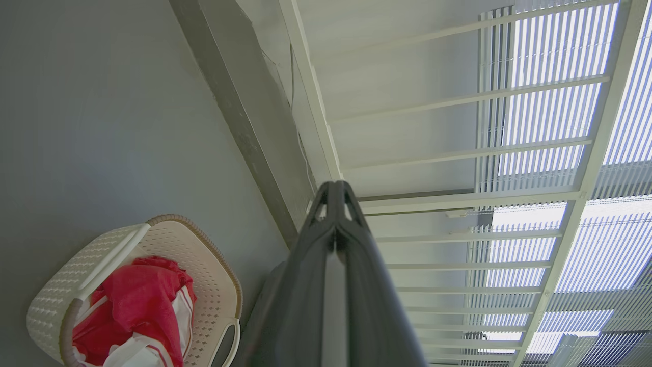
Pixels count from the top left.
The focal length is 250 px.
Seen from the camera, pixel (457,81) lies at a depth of 87.1cm.
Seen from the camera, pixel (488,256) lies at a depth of 107.4cm.
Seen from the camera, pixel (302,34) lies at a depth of 69.7cm.
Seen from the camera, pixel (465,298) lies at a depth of 123.0cm.
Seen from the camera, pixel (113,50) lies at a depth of 44.7cm.
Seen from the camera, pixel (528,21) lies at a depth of 69.3cm.
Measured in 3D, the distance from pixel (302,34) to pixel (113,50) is 44.8cm.
